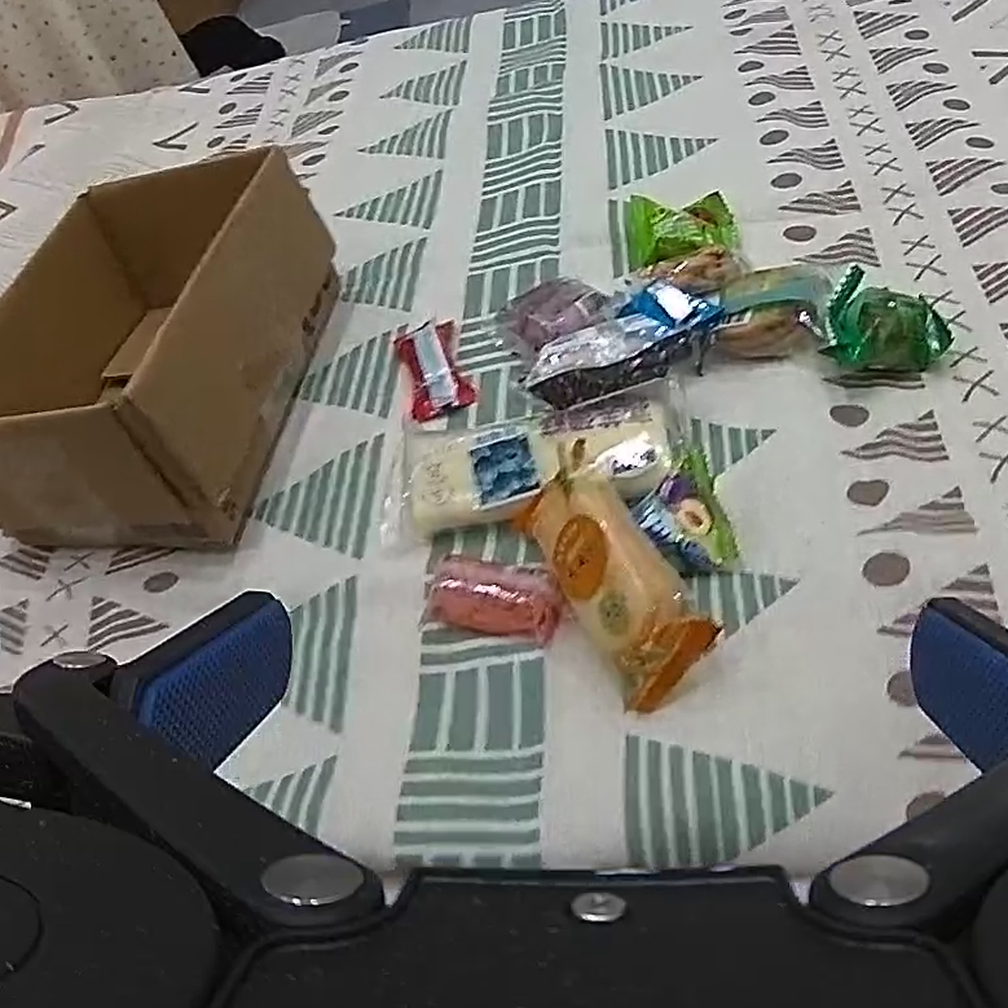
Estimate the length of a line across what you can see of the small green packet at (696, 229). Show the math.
Real size ≈ 6.0 cm
Endpoints: (628, 233), (738, 228)
Size in the image = √((738 - 628)² + (233 - 228)²) = 110 px
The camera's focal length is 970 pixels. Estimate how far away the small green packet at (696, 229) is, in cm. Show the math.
Depth = focal length · real size / size in the image = 970 · 6.0 / 110 = 52.9 cm
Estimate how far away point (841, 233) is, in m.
0.508
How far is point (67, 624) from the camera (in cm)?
40.6
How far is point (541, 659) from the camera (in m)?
0.364
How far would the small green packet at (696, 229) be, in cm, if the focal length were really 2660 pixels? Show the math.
Depth = focal length · real size / size in the image = 2660 · 6.0 / 110 = 145.1 cm
